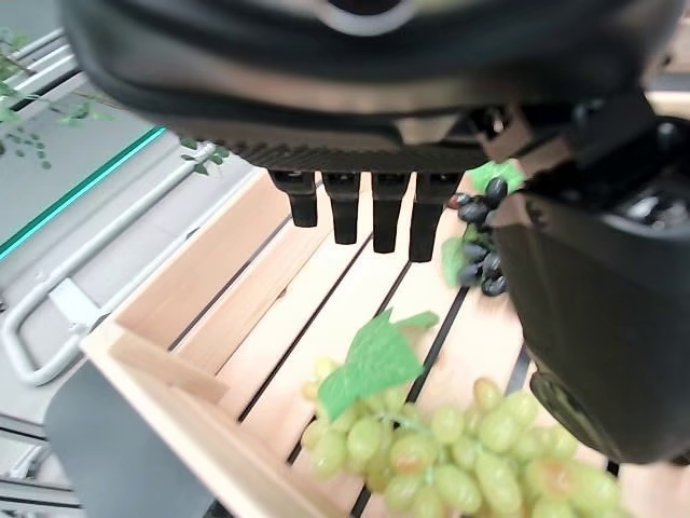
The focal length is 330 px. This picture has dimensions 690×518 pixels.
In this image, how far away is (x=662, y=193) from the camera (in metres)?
0.05

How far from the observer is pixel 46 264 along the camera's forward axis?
130.4cm

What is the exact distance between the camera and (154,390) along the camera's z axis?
8.18 inches

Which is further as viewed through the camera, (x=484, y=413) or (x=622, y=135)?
(x=484, y=413)

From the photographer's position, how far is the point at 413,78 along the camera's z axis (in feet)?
0.16

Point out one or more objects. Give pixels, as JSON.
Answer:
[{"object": "green grapes", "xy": [453, 459]}]

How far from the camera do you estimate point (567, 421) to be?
8.1 centimetres

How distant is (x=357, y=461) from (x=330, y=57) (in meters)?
0.22

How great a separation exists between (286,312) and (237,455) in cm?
13.6

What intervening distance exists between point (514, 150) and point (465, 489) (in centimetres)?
19.6

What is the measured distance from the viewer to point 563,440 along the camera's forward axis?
190 millimetres

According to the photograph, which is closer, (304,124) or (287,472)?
(304,124)

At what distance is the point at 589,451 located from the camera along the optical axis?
7.32 inches

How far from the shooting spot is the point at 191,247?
0.877ft

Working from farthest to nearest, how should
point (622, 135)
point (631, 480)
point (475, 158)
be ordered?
point (631, 480) > point (475, 158) > point (622, 135)

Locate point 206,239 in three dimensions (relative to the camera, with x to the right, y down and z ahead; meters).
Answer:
(-0.129, -0.026, 0.274)

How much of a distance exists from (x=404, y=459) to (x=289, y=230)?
22.4cm

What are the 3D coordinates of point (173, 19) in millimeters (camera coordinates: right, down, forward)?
(-24, -32, 41)
